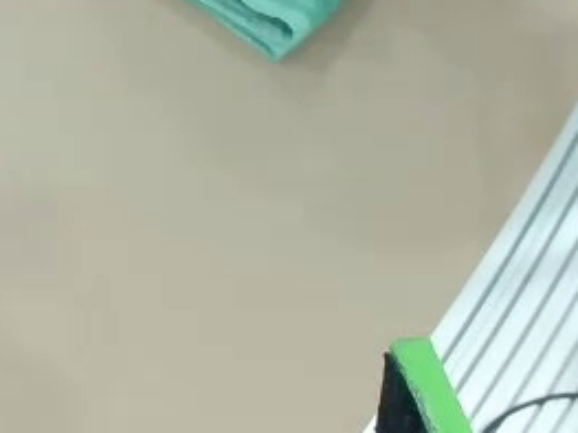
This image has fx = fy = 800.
1. Find out if point (106, 229) is farther than 34 cm from the camera
(Y/N)
Y
2. does the camera sit more than 100 cm from point (273, 319)
(Y/N)
N
3. Camera distance of point (524, 236) (cm)? Roughly is fine.
85 cm
4. Find the distance between point (269, 291) and the camera. In cm, please. Roughly is fine.
67 cm
5. Compute the depth of point (328, 29) in camera coordinates. In cm, please. Roughly is fine.
72 cm
6. Is distance camera to point (306, 25) smaller than 100 cm? (Y/N)
Y
